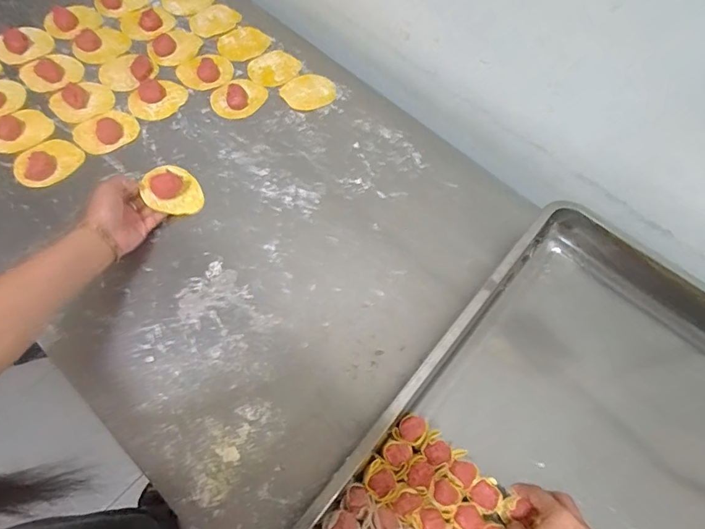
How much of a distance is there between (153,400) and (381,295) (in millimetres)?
296

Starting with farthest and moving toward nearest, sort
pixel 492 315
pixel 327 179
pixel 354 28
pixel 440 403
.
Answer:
pixel 354 28, pixel 327 179, pixel 492 315, pixel 440 403

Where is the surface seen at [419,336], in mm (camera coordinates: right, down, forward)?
(81, 89, 569)

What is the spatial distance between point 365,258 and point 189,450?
1.010ft

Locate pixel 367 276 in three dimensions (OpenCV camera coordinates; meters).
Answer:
(0.018, 0.016, 0.595)

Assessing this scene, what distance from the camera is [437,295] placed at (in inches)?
23.38

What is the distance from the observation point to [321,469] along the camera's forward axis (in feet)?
1.625

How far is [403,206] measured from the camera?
65.1 cm

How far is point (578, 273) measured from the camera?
64.5 cm

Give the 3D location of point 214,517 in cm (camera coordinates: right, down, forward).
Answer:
(-14.2, 25.9, 46.1)

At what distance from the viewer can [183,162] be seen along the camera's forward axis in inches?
25.59

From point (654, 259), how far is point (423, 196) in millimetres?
313

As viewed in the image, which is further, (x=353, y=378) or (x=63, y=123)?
(x=63, y=123)

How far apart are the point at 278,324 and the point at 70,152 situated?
39.5 centimetres

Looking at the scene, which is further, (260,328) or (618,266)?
(618,266)

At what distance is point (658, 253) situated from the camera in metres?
0.634

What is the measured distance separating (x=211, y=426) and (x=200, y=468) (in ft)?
0.141

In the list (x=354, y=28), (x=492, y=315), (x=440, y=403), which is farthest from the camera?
(x=354, y=28)

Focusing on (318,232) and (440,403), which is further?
(318,232)

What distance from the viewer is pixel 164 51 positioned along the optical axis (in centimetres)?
73.2

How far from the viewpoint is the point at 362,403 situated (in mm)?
531

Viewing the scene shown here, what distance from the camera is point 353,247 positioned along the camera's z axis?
0.611 metres

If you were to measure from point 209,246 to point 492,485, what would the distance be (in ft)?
1.408
